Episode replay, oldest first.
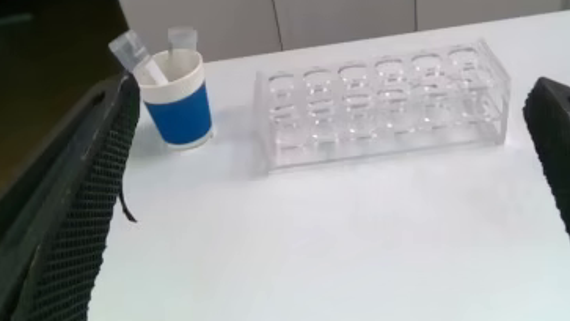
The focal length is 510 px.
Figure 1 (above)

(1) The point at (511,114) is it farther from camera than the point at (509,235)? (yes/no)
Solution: Yes
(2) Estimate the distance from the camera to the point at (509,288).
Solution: 37.9 centimetres
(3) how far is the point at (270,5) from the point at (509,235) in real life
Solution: 111.2 centimetres
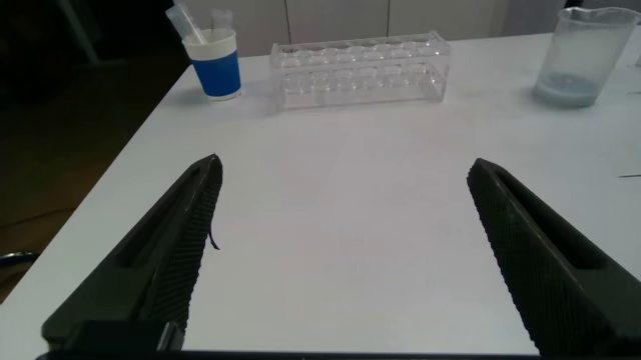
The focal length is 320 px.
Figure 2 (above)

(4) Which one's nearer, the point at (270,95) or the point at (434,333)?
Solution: The point at (434,333)
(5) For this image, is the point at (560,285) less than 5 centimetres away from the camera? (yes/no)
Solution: No
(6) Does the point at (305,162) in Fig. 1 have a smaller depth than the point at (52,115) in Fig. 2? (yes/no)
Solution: Yes
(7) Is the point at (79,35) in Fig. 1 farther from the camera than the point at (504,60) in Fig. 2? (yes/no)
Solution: Yes
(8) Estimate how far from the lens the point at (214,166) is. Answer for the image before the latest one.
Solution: 53.9 centimetres
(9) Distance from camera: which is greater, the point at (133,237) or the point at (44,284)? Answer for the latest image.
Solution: The point at (44,284)
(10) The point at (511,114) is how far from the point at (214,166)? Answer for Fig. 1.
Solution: 31.2 centimetres
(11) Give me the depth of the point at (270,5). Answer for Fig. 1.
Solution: 138.5 centimetres
